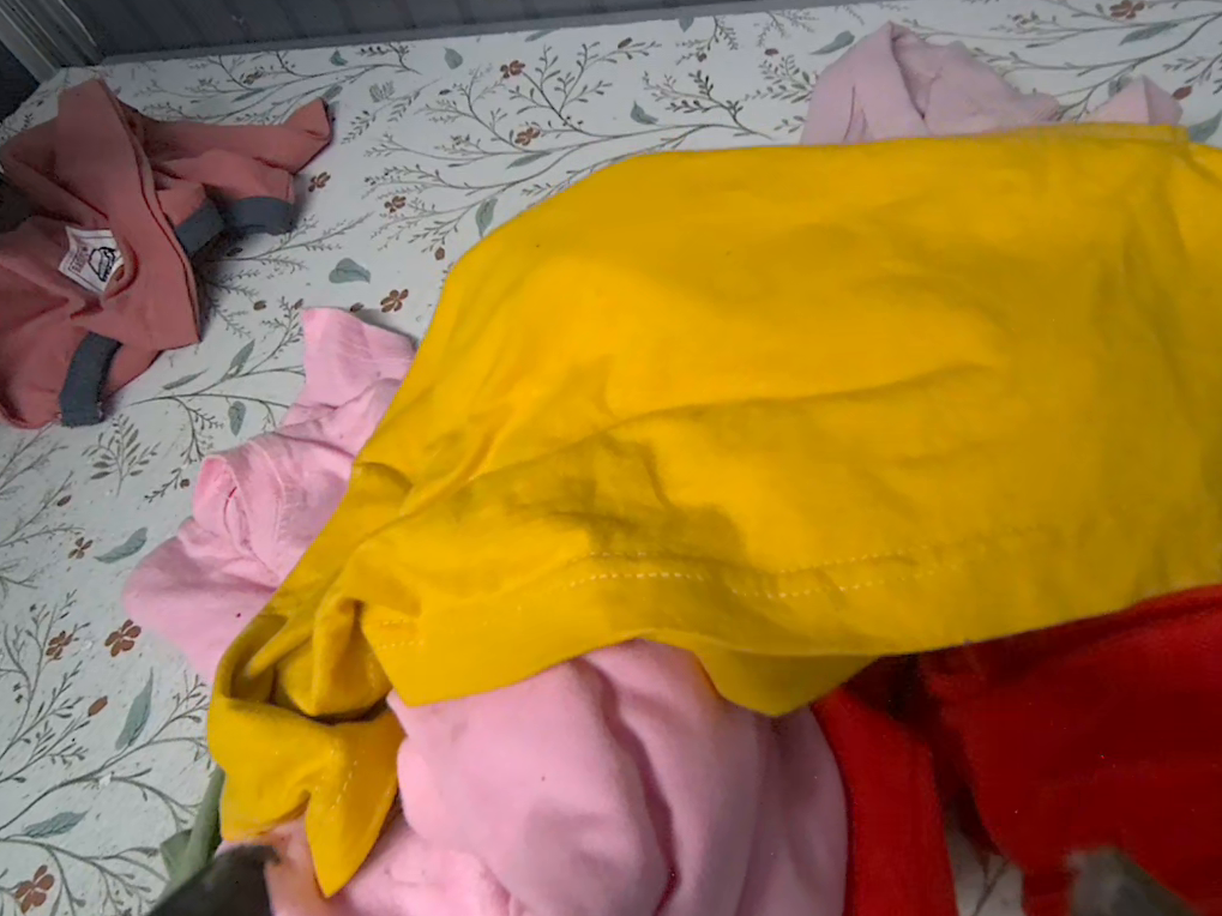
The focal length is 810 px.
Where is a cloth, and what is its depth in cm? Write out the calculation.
Pixel: (22, 319)
Opposite edges: (7, 143), (159, 352)
Size in the image = sqrt((159 - 7)**2 + (352 - 143)**2) = 258 px
Actual size ~ 15.9 cm
Depth = focal length * actual size / size in the image = 810 * 15.9 / 258 = 49.9 cm
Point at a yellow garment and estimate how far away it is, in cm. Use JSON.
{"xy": [813, 409], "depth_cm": 19.9}
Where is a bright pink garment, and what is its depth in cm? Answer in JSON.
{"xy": [270, 489], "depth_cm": 34.9}
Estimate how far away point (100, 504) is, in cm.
42.0
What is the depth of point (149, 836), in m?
0.313
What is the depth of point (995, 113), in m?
0.380
